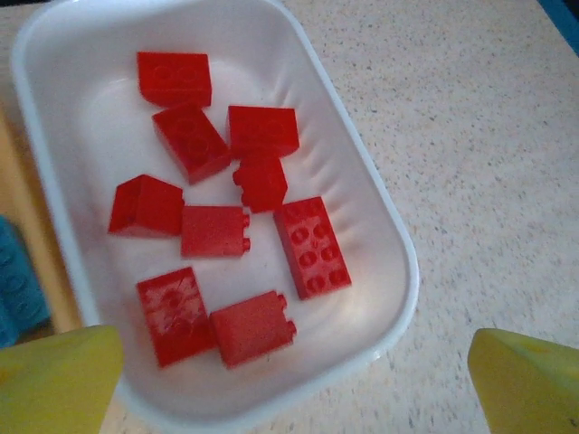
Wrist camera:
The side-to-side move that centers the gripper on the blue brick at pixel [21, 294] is 14.0 cm left.
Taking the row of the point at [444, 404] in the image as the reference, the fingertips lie above it.
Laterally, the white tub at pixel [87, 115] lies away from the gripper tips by 13.8 cm left.
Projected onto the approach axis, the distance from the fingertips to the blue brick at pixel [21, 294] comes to 7.1 cm.
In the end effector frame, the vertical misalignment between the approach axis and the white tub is 2.8 cm up.
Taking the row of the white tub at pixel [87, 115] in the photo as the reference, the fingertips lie below it.
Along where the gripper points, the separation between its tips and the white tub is 16.6 cm.
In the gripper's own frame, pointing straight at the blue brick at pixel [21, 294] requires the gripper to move down.
